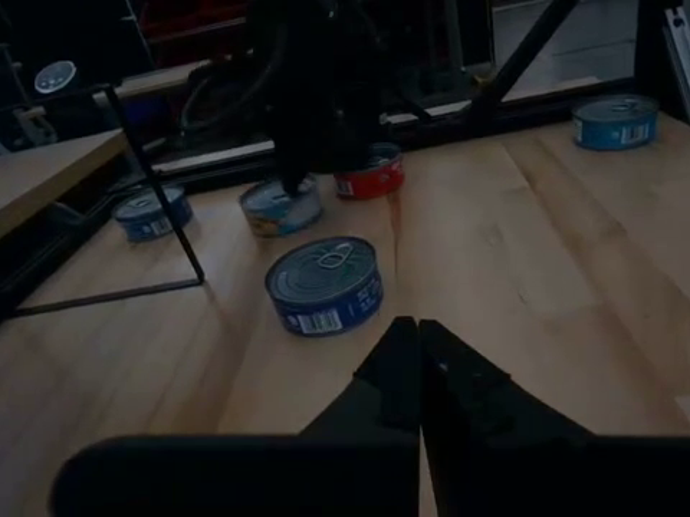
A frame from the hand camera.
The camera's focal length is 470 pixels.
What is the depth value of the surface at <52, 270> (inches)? Somewhere near 21.0 inches.
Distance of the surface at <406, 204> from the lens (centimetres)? Estimated at 47.2 centimetres.
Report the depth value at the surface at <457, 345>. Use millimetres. Close to 88 millimetres.
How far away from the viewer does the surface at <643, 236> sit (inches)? 13.1 inches.
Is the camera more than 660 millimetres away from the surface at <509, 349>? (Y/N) N
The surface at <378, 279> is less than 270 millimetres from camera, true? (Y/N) N
